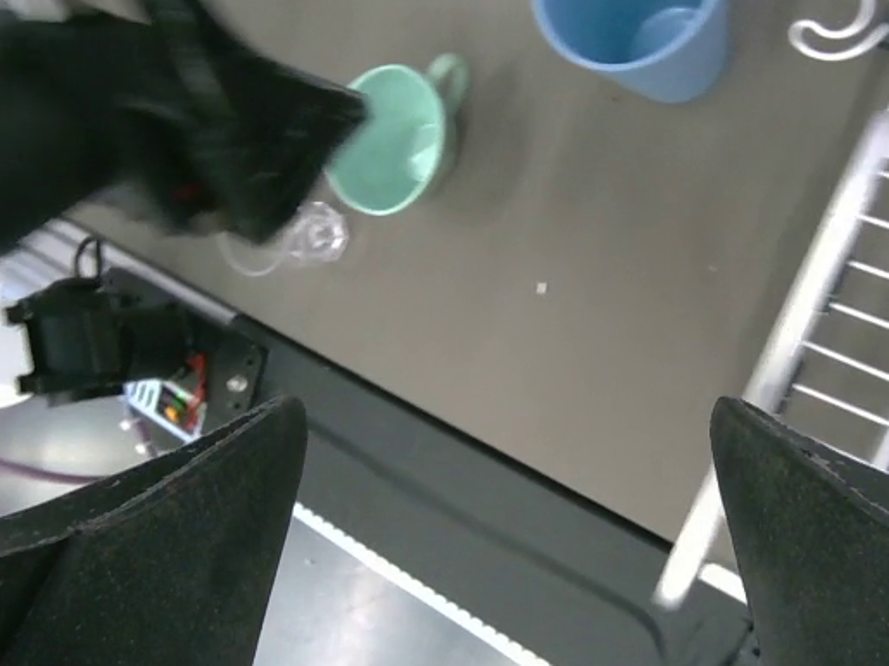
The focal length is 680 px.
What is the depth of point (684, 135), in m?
0.416
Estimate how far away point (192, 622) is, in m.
0.097
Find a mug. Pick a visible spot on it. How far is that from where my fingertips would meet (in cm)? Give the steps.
Where the fingertips would meet: pixel (507, 409), depth ~ 14.9 cm
Mug: pixel (392, 137), depth ~ 47.8 cm
Forward = object depth - fingertip depth = 47.8 - 14.9 = 32.9 cm
Right of the fingertips ~ -9.0 cm
Down from the fingertips ~ -14.8 cm
Total distance = sqrt(forward**2 + right**2 + down**2) = sqrt(32.9**2 + (-9.0)**2 + (-14.8)**2) = 37.2 cm
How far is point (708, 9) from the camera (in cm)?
28.6
